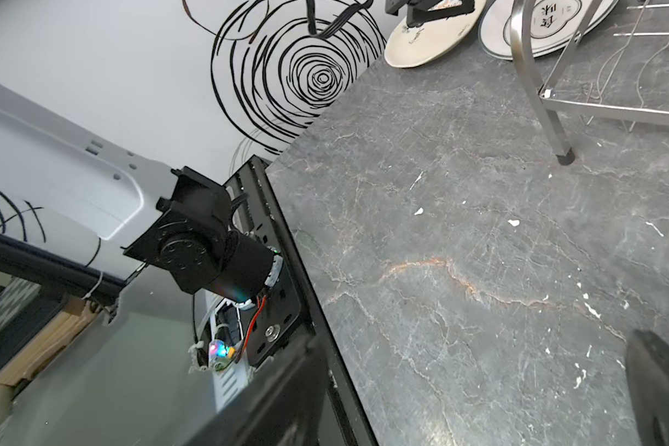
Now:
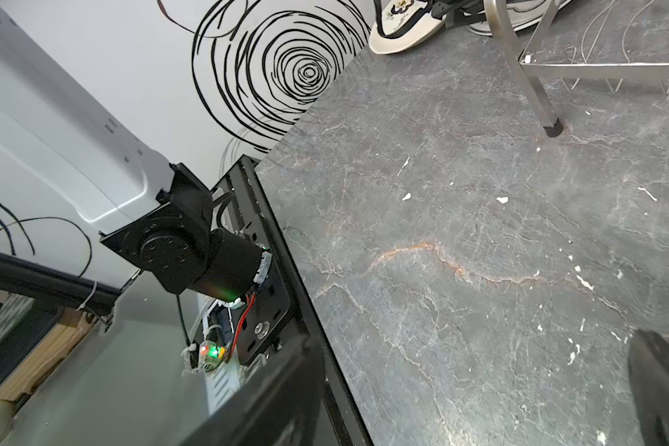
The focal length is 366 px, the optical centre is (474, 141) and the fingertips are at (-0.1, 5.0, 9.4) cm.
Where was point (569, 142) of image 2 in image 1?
[580, 171]
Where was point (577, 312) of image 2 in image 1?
[584, 338]
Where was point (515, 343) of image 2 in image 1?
[523, 364]
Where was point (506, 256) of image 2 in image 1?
[516, 278]
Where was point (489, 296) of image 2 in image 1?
[498, 316]
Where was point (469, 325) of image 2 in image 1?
[479, 343]
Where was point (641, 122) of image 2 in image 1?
[651, 158]
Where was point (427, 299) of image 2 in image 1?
[437, 314]
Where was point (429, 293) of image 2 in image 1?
[439, 308]
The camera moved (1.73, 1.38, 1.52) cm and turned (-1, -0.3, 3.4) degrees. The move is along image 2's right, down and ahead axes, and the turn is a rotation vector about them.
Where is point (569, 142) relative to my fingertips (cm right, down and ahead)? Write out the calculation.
Match in image 1: (580, 171)
Lens distortion: small, but non-square pixels can throw off triangulation
Estimated depth ≈ 31.9 cm
Right of the camera = (x − centre x) × depth ÷ focal length = (569 − 474) × 31.9 ÷ 366 = 8.3 cm
Down from the camera = (y − centre y) × depth ÷ focal length = (142 − 141) × 31.9 ÷ 366 = 0.1 cm
Offset = (right, down, depth) − fingertips = (8.3, 0.1, 31.9) − (-0.1, 5.0, 9.4) = (8.4, -4.9, 22.5) cm
If I closed now, would that point be between the fingertips? no
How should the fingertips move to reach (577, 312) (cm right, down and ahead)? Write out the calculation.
Match in image 1: (584, 338)
Lens distortion: small
Corrected for the turn = (584, 338) rotated by (1, 0.3, -3.4) degrees = (596, 323)
Disparity in x = 596 − 577 = 19 px
Pixels from centre = 596 − 474 = 122 px
Depth = (focal length × move right − pixels from centre × move ahead) ÷ disparity = (366 × 1.73 − 122 × 1.52) ÷ 19 = (633.18 − 185.44) ÷ 19 = 447.74 ÷ 19 = 23.6 cm
Right of the camera ≈ 6.6 cm
Down from the camera ≈ 10.3 cm
Offset = (right, down, depth) − fingertips = (6.6, 10.3, 23.6) − (-0.1, 5.0, 9.4) = (6.7, 5.3, 14.2) cm
If I closed now, would that point be between the fingertips? no
